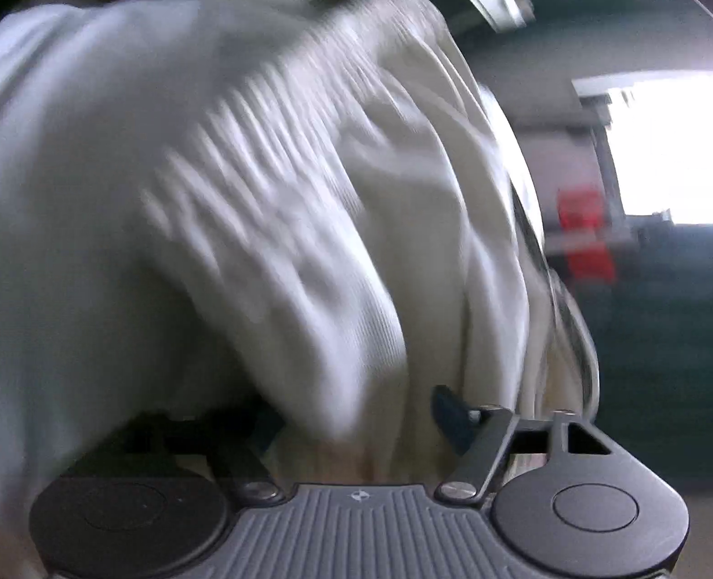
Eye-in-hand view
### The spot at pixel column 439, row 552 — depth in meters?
Roughly 0.04 metres from the viewpoint.

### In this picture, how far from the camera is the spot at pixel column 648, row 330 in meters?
It's 1.15 metres away.

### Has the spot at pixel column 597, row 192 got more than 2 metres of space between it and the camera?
No

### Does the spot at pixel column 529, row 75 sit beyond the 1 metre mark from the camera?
Yes

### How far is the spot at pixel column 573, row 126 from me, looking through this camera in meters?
The depth is 1.26 metres.

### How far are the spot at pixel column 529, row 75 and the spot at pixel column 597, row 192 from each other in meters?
I get 0.74 metres.

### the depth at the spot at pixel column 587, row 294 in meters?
Estimated at 1.33 metres.

